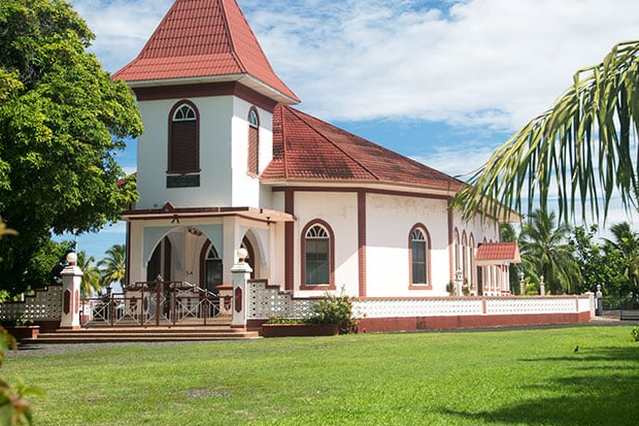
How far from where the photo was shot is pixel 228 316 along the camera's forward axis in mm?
27451

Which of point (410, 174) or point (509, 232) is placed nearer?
point (410, 174)

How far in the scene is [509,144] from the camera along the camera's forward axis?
15.7 ft

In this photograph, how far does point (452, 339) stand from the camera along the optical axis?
22.8 metres

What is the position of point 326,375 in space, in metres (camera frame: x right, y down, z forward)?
(0.11, 2.41, 13.33)

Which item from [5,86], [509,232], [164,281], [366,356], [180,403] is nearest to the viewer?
[180,403]

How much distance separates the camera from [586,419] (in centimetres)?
877

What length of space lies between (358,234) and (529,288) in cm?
2939

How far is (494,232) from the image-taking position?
41380 mm

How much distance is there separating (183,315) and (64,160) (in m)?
6.75

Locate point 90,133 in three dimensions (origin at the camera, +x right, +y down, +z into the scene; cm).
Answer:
(-623, -217, 2434)

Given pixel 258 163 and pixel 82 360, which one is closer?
pixel 82 360

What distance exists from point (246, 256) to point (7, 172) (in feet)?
29.5

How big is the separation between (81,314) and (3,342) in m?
26.9

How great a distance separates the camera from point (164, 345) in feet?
77.6

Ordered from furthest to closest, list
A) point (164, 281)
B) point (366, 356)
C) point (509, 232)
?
point (509, 232)
point (164, 281)
point (366, 356)

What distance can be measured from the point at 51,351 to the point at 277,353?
6.25 metres

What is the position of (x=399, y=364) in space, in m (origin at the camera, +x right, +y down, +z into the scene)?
(1.35, 2.55, 15.07)

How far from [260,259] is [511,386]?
64.9 ft

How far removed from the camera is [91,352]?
21.0 metres

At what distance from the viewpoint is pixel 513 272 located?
49325mm

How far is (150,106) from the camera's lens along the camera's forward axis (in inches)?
1211

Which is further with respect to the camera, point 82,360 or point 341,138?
point 341,138
